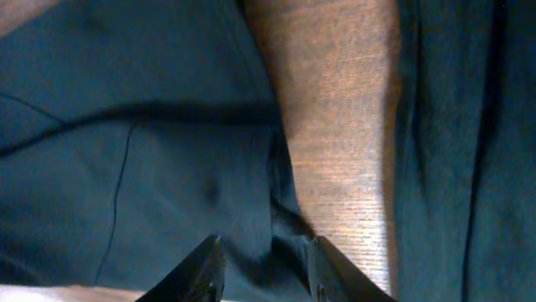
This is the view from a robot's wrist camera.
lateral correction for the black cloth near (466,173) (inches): 3 right
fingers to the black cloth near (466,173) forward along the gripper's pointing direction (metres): 0.02
